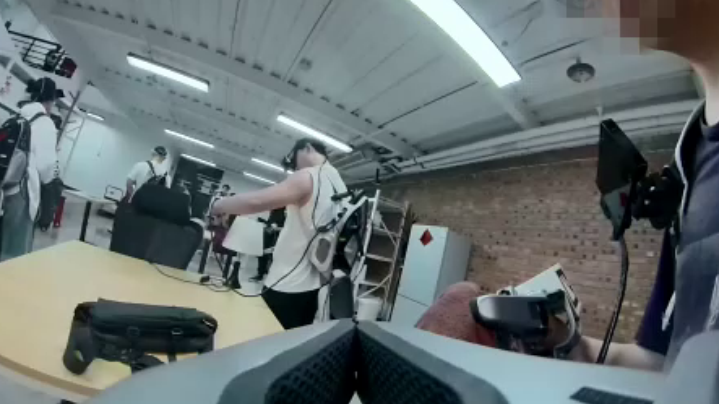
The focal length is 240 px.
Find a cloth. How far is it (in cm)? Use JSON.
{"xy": [292, 273], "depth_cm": 115.3}
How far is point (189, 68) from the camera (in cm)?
270.7
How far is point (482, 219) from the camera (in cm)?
287.7
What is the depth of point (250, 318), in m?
0.839
